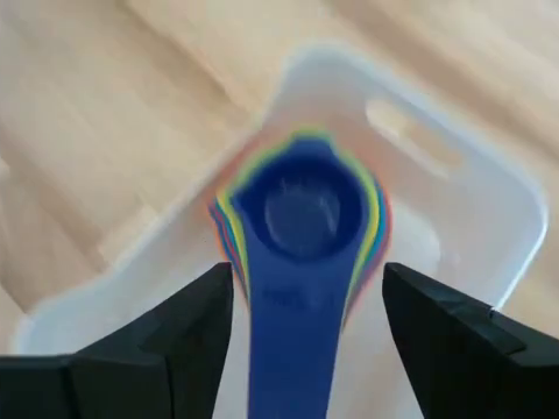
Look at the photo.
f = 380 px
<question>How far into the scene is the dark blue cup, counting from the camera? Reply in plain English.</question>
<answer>It's about 16.3 cm away.</answer>
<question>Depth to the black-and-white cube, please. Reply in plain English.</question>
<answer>I can't tell, because I don't see any black-and-white cube.</answer>
